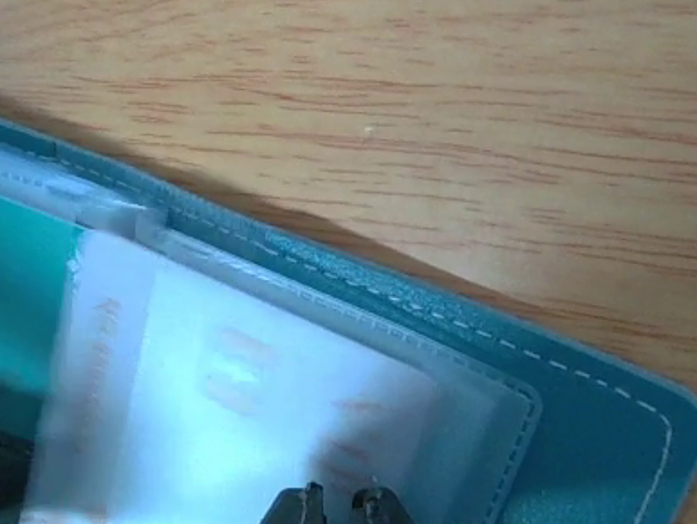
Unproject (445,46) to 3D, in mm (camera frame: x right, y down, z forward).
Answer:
(11, -25, 83)

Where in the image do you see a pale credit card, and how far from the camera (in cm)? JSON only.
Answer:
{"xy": [194, 425], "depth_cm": 10.1}

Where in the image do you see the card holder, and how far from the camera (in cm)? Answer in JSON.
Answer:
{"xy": [582, 479], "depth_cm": 8.4}

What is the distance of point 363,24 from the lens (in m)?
0.087

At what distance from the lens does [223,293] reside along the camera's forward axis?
3.75 inches

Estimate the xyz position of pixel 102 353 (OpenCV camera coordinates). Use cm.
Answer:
(-3.7, 1.4, 10.4)

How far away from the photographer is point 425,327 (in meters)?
0.091

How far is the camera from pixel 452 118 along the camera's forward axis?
0.085 m

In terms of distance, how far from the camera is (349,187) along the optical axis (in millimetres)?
93

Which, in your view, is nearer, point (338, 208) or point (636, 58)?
point (636, 58)

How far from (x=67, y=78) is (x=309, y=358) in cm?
6.1

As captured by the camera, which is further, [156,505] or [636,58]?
[156,505]

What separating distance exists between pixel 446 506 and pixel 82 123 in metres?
0.080

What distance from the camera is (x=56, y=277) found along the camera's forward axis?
0.348 ft

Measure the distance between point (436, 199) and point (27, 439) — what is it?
81 millimetres

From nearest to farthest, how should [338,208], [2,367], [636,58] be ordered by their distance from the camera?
1. [636,58]
2. [338,208]
3. [2,367]

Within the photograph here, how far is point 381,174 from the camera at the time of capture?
90 millimetres

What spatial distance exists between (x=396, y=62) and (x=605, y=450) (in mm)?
52

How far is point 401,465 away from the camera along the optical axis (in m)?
0.090
